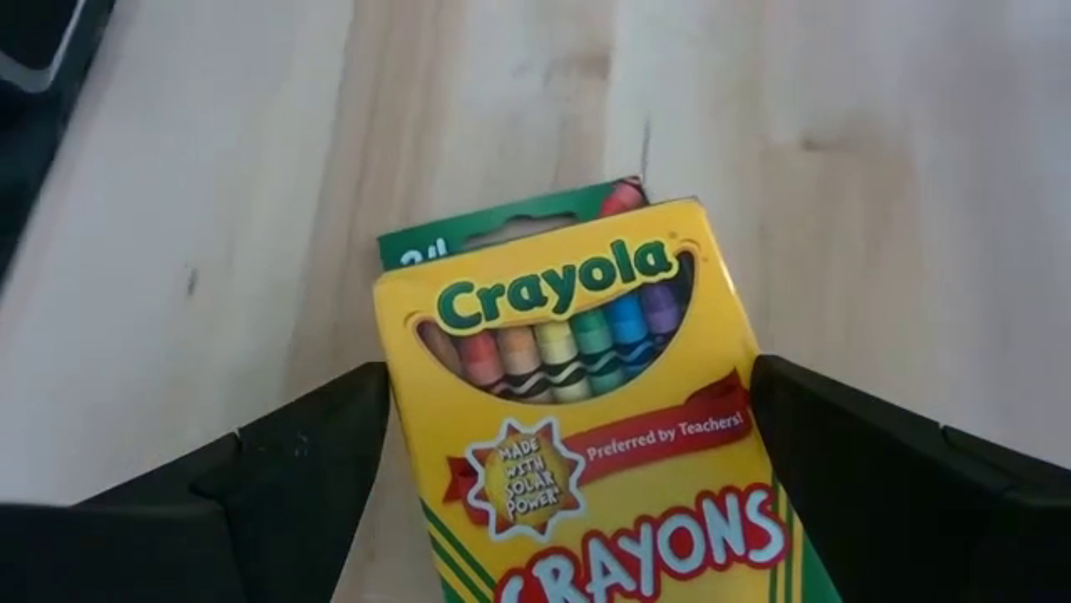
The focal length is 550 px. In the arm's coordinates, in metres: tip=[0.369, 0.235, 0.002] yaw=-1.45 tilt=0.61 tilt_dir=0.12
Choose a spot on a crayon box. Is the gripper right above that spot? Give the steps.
Crayon box: pixel (576, 417)
Where the gripper would land: (585, 391)
Error right in the image ≈ -0.003 m
Error up in the image ≈ -0.006 m
Image right, in the arm's axes = (cos(yaw), sin(yaw)) = (cos(-1.45), sin(-1.45)) = (0.121, -0.993)
Image up, in the arm's axes = (-sin(yaw), cos(yaw)) = (0.993, 0.121)
Move = error right × image right + error up × image up = -0.003 × (0.121, -0.993) + (-0.006) × (0.993, 0.121) = (-0.006, 0.002) m
New position = tip + move = (0.369, 0.235) + (-0.006, 0.002) = (0.363, 0.237) m
Length of the move = √((-0.006)² + 0.002²) = 0.006 m
Lined up (within 0.02 m)? 0.006 < 0.02, so yes
